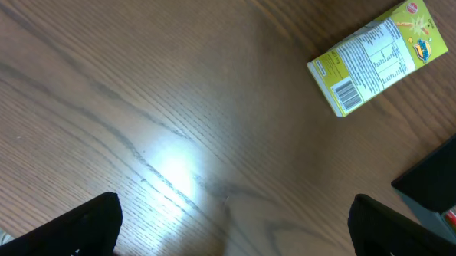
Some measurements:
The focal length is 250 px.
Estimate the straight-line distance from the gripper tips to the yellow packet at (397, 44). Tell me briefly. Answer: About 29.7 cm.
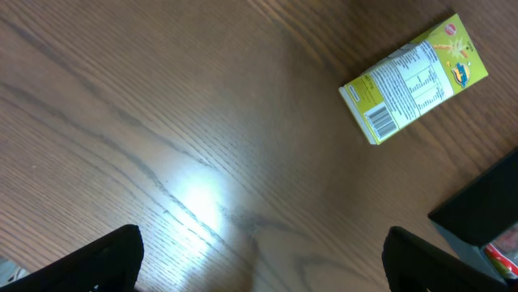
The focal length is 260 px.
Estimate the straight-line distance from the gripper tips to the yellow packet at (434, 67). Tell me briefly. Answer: About 29.7 cm.
